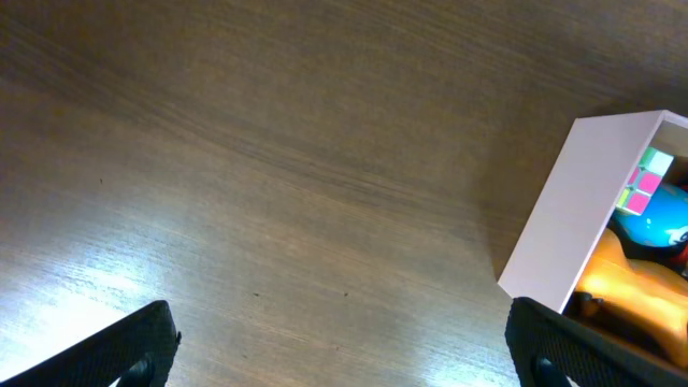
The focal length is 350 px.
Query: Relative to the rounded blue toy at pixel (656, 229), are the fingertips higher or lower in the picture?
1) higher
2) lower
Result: 2) lower
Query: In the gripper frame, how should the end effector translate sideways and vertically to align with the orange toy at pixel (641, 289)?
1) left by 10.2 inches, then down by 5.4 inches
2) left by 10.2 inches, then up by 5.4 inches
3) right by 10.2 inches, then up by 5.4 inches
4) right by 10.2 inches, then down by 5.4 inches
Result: 4) right by 10.2 inches, then down by 5.4 inches
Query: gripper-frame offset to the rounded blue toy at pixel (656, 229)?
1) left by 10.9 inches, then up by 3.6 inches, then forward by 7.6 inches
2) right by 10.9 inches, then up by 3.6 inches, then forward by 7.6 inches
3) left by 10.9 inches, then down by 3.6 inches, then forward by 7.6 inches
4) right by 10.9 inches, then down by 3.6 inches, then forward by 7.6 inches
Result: 4) right by 10.9 inches, then down by 3.6 inches, then forward by 7.6 inches
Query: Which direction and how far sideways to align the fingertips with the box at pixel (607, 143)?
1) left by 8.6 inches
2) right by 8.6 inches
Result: 2) right by 8.6 inches
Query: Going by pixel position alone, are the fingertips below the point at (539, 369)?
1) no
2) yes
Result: 1) no
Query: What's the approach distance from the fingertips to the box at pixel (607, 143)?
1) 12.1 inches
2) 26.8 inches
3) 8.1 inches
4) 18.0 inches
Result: 3) 8.1 inches
